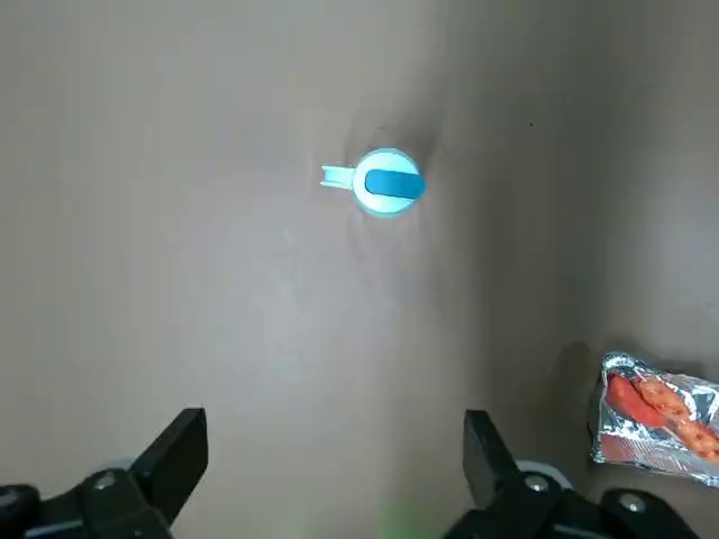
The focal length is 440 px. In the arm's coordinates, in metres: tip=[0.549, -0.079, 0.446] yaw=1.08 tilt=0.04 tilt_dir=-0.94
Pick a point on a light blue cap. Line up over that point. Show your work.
Light blue cap: pixel (385, 182)
Where the gripper would land: (367, 258)
Gap right in the image ≈ 0.022 m
Gap up in the image ≈ 0.093 m
Image right, in the arm's axes = (cos(yaw), sin(yaw)) = (cos(1.08), sin(1.08)) = (0.471, 0.882)
Image up, in the arm's axes = (-sin(yaw), cos(yaw)) = (-0.882, 0.471)
Move = gap right × image right + gap up × image up = 0.022 × (0.471, 0.882) + 0.093 × (-0.882, 0.471) = (-0.072, 0.063) m
Target = tip + move = (0.549, -0.079) + (-0.072, 0.063) = (0.477, -0.016) m
Distance to move = √((-0.072)² + 0.063²) = 0.096 m
Already lined up (within 0.02 m)? 0.096 ≥ 0.02, so no
